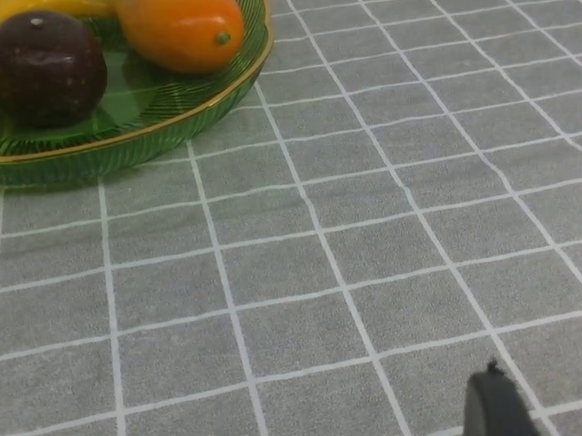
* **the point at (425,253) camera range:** 32.6 cm.
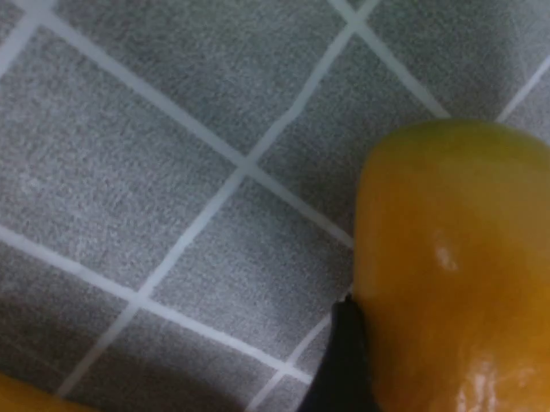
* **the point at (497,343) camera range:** 8.3 cm.
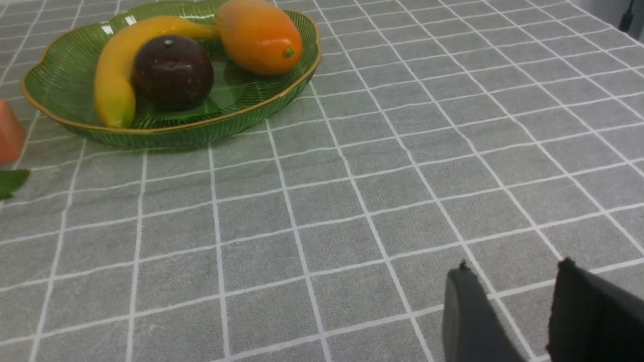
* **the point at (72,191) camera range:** 34.5 cm.
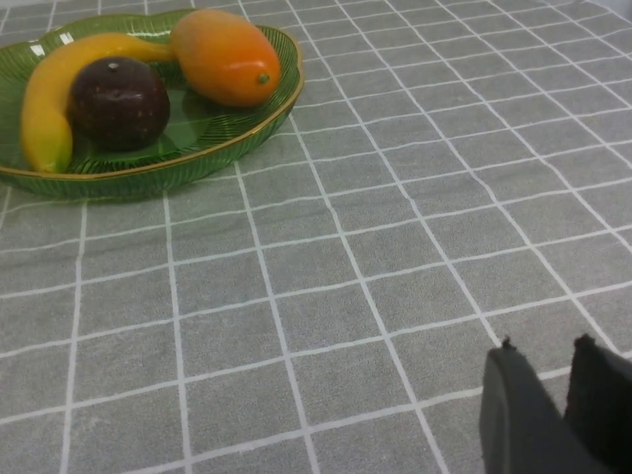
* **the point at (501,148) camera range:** 40.2 cm.
